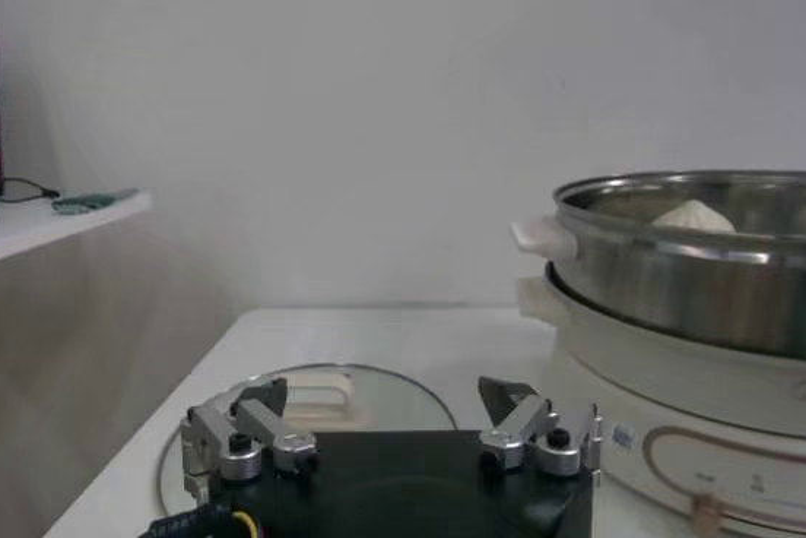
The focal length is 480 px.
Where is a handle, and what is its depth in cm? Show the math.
Position in the image: (545, 240)
Opposite edges: (514, 238), (574, 238)
Size in the image = 574 − 514 = 60 px
Real size ≈ 4.6 cm
Distance = focal length × real size / size in the image = 480 × 4.6 / 60 = 36.8 cm
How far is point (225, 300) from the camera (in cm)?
81.5
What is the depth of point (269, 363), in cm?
62.5
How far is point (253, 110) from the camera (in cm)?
70.8
